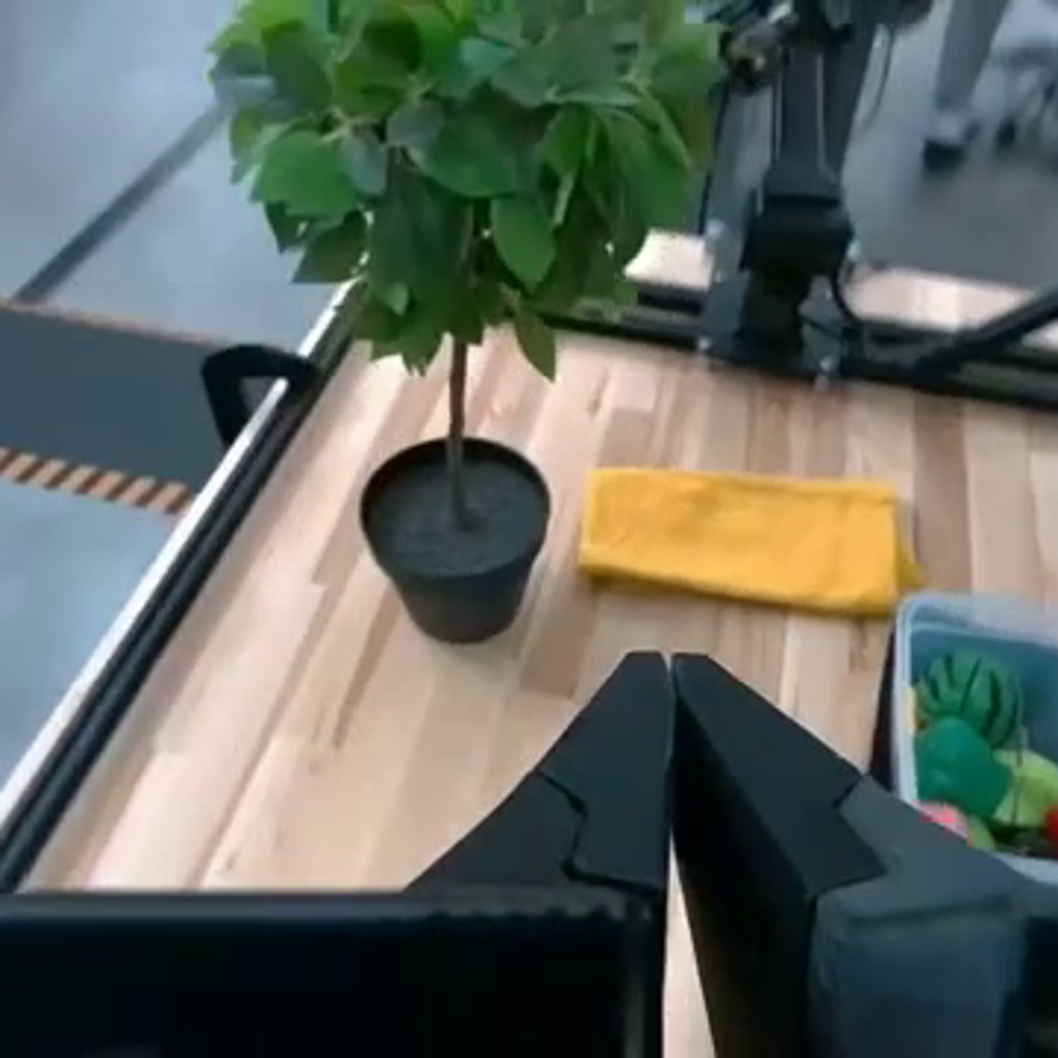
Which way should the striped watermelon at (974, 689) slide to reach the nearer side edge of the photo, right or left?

right

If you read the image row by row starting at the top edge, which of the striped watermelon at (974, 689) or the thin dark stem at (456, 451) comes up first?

the thin dark stem

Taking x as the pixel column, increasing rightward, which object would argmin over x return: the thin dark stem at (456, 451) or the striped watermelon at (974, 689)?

the thin dark stem

